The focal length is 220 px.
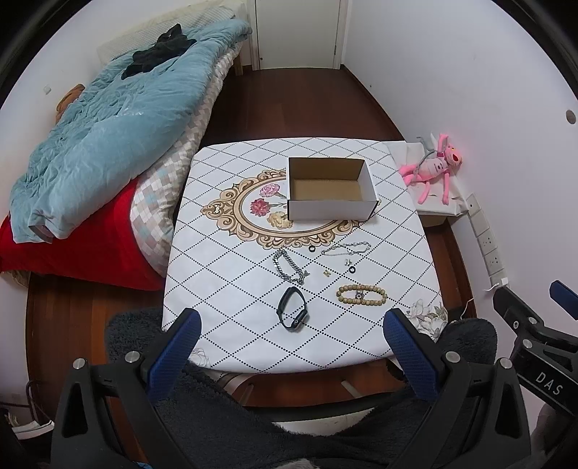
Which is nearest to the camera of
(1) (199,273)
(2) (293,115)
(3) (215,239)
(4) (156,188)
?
(1) (199,273)

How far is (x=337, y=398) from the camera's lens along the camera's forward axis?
25.68 inches

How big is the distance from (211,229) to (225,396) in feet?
1.075

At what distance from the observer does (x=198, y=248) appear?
0.428 metres

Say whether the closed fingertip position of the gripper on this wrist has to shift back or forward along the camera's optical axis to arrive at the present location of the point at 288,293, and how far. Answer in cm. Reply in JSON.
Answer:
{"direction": "forward", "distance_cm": 25.6}

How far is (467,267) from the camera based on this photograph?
30.11 inches

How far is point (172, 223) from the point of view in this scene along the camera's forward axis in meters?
0.518

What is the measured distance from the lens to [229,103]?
1.422 m

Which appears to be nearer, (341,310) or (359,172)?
(341,310)

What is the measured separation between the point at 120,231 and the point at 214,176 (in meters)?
0.274

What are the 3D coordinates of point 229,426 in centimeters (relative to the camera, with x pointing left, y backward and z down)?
(9.1, -24.1, 27.1)

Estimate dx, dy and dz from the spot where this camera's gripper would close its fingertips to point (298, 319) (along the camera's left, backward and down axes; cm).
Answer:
(-1.3, -22.5, 8.8)

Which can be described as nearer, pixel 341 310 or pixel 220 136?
pixel 341 310

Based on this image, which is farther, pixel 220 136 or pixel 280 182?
pixel 220 136

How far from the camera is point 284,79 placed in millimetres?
1628

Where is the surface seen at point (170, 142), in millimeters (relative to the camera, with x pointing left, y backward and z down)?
(343, -516, -293)

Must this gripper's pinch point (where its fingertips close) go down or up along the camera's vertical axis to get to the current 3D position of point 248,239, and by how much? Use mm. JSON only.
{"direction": "up", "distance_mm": 46}

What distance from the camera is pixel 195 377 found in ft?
0.950

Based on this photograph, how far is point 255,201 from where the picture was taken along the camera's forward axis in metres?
0.478

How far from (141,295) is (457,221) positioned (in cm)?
147.6

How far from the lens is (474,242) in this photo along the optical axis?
713 millimetres

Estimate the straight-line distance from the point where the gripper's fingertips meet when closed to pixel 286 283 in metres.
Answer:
0.273

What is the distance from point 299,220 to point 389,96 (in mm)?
1359

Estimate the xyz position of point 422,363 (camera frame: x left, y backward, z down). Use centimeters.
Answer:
(-5.1, -6.6, 4.6)

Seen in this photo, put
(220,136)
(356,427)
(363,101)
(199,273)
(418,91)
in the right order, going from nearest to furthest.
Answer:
1. (356,427)
2. (199,273)
3. (418,91)
4. (220,136)
5. (363,101)

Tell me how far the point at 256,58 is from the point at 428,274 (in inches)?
92.96

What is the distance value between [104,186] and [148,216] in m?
0.140
